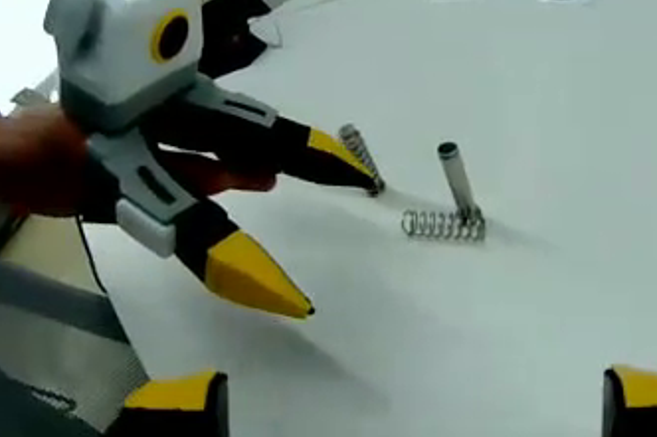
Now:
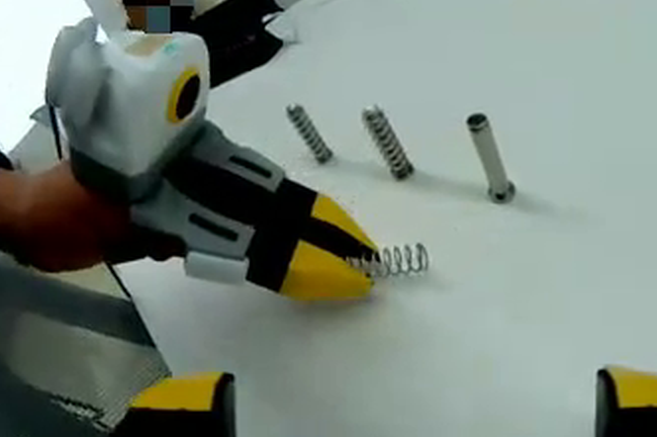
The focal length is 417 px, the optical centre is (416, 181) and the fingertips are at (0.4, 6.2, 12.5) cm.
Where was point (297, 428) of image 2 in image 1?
[284, 434]
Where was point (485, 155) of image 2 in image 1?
[455, 182]
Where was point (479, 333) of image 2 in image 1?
[451, 351]
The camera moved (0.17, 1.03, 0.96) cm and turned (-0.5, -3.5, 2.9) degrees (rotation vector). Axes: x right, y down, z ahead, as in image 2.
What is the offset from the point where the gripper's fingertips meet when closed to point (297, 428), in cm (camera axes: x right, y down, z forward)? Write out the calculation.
In image 1: (284, 434)
Lens distortion: too large to triangulate
Depth by eye ≈ 18.4 cm
Right of the camera ≈ -6.2 cm
Down from the camera ≈ 12.9 cm
From the fingertips = (right, down, depth) − fingertips = (-6.2, 12.9, 18.4) − (0.4, 6.2, 12.5) = (-6.6, 6.7, 5.9) cm
If I closed now, would that point be between the fingertips? no
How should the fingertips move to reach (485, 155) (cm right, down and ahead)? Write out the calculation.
In image 1: (455, 182)
Lens distortion: too large to triangulate
Depth by eye ≈ 22.4 cm
Right of the camera = (x − centre x) × depth ÷ focal length = (485 − 416) × 22.4 ÷ 417 = 3.7 cm
Down from the camera = (y − centre y) × depth ÷ focal length = (155 − 181) × 22.4 ÷ 417 = -1.4 cm
From the fingertips = (right, down, depth) − fingertips = (3.7, -1.4, 22.4) − (0.4, 6.2, 12.5) = (3.3, -7.6, 9.9) cm
If I closed now, would that point be between the fingertips? no
